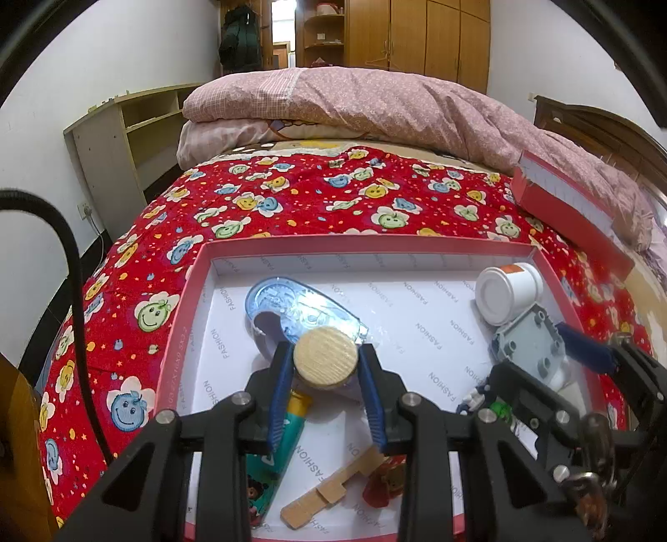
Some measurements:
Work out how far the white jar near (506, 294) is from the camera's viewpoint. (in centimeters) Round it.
That's 13 centimeters.

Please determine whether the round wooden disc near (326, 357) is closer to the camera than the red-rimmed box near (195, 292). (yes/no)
yes

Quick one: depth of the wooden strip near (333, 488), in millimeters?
Roughly 91 millimeters.

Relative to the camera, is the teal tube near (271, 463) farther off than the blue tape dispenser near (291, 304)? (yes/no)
no

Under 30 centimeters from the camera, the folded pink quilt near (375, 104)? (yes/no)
no

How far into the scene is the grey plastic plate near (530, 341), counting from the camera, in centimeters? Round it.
It's about 11 centimeters away.

